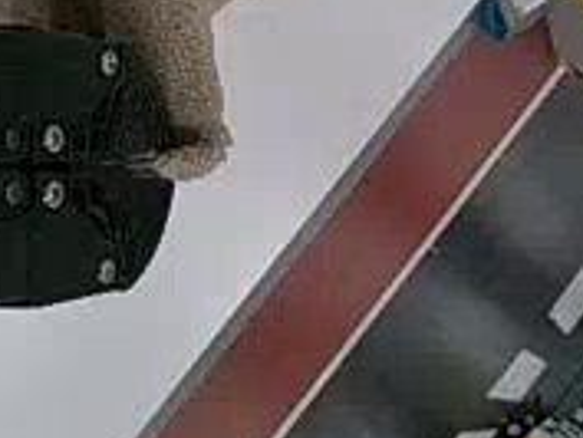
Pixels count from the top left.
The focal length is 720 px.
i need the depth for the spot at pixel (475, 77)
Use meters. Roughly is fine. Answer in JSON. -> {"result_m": 2.5}
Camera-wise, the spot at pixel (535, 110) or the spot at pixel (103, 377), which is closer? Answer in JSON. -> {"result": "spot at pixel (103, 377)"}
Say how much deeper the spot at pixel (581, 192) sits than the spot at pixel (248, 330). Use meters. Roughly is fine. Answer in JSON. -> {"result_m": 2.3}
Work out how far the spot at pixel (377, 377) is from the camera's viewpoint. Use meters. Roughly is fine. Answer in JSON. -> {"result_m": 3.8}
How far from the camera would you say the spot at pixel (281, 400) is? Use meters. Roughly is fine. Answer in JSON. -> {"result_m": 3.0}
